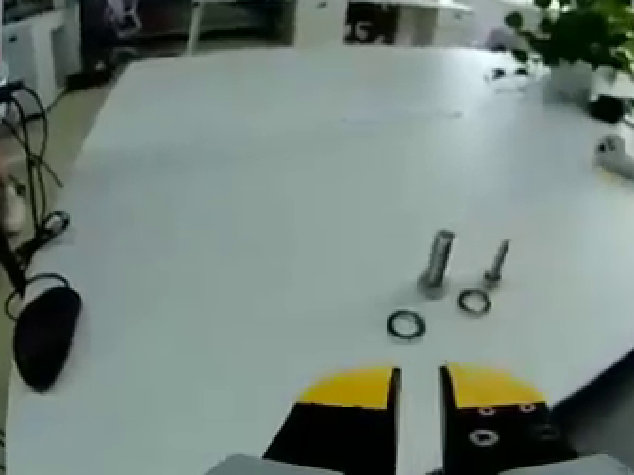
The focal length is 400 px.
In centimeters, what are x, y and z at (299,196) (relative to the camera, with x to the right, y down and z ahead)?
(-2.3, -5.1, 51.0)

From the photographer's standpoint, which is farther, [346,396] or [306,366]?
[306,366]

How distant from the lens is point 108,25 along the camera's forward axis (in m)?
3.265

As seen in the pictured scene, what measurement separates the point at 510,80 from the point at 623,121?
367 millimetres

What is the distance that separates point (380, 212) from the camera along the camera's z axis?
1.601 ft

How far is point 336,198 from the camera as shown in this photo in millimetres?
508

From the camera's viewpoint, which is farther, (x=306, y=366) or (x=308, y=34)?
(x=308, y=34)

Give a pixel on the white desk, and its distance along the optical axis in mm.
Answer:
[272, 163], 579 mm

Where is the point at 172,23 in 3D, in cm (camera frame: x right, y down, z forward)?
(-206.6, -267.5, 451.1)

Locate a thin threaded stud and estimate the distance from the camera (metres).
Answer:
[497, 264], 0.368 metres

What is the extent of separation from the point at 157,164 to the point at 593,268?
2.025 feet

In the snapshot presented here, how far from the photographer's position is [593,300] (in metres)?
0.354

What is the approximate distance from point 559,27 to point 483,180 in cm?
65.5

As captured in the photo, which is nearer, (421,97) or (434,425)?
(434,425)

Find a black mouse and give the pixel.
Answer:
(46,330)

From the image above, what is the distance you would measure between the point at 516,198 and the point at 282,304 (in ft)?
1.177

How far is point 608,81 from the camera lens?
854 mm

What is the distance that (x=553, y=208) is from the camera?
491mm

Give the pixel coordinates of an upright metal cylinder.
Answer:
[438,261]

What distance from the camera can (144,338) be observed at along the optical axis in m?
0.338

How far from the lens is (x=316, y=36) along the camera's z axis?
2.874m
